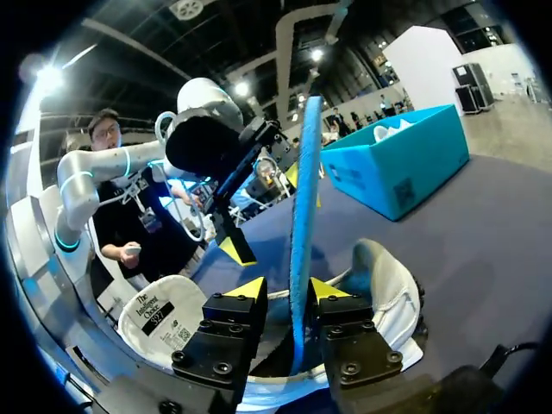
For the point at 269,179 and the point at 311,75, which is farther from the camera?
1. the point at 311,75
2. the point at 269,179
1. the point at 311,75
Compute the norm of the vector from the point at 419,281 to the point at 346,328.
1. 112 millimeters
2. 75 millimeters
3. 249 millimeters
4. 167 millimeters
4. 167 millimeters
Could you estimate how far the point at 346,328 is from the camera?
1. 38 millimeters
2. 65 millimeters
2. 65 millimeters
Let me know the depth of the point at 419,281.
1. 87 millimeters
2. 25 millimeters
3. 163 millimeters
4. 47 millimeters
3. 163 millimeters
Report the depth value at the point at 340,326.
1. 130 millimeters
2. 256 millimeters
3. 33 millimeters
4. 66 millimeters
4. 66 millimeters
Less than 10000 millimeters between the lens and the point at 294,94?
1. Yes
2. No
1. Yes
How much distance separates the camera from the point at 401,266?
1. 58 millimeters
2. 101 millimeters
2. 101 millimeters
